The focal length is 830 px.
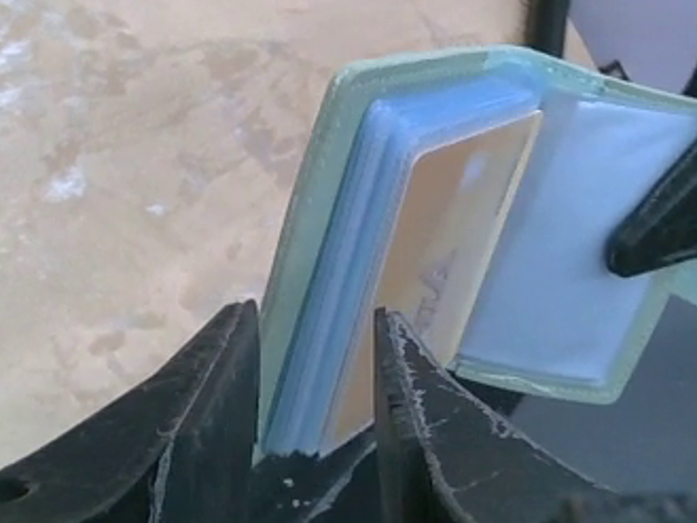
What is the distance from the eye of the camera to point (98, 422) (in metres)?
0.09

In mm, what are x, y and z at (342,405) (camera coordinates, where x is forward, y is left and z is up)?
(191, 1, -32)

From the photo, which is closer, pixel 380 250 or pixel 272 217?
pixel 380 250

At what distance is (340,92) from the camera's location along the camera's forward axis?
0.15 metres

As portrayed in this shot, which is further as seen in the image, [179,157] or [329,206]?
[179,157]

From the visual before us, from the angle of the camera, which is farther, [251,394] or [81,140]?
[81,140]

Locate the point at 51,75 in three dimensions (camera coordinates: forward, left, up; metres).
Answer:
(0.398, 0.145, 0.091)

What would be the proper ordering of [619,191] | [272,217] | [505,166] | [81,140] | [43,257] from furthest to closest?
[272,217]
[81,140]
[43,257]
[619,191]
[505,166]

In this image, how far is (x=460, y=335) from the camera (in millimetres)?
237

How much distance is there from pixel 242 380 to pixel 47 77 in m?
0.32

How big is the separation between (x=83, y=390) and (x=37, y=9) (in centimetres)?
18.8

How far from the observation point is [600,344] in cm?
25.4

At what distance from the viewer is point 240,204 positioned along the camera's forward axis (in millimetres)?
457

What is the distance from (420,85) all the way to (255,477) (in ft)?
0.96

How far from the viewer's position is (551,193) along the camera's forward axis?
22.5 centimetres

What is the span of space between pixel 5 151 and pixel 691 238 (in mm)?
293

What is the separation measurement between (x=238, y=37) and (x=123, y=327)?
0.634ft

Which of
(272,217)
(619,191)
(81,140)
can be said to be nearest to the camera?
(619,191)

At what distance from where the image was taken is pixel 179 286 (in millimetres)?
419

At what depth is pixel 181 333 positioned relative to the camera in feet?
1.35

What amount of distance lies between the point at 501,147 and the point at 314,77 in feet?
1.14

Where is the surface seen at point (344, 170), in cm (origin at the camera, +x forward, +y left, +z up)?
(16.1, 0.1, 1.8)

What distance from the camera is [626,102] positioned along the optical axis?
0.705 ft
